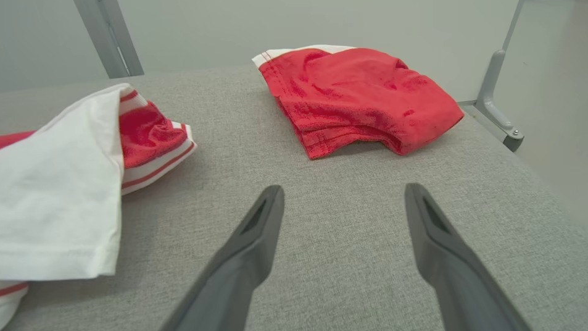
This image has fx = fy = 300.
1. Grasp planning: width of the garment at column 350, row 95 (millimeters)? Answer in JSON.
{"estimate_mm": 169}
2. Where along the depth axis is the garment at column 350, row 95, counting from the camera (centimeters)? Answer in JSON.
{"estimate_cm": 26.7}
